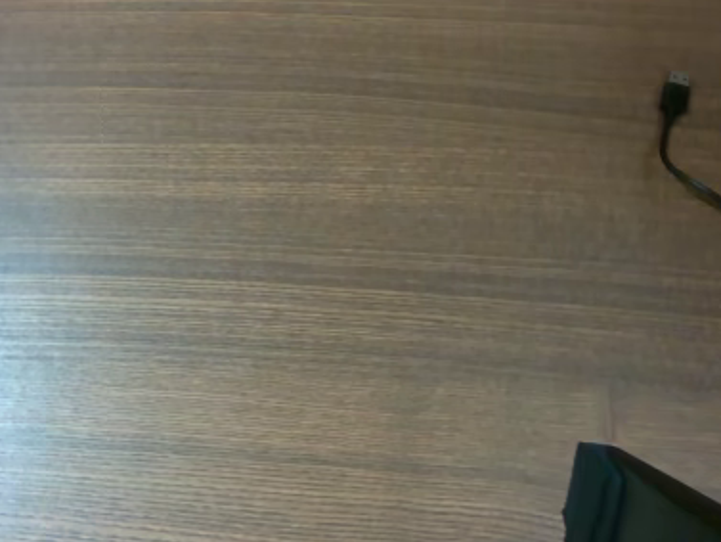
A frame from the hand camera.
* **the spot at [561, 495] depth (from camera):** 0.341 metres.
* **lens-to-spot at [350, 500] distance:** 0.334 metres.
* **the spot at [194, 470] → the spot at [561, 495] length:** 0.194 metres.
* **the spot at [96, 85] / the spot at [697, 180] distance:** 0.391 metres.
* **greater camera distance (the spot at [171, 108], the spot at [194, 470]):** The spot at [171, 108].
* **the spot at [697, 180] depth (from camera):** 0.400 metres.
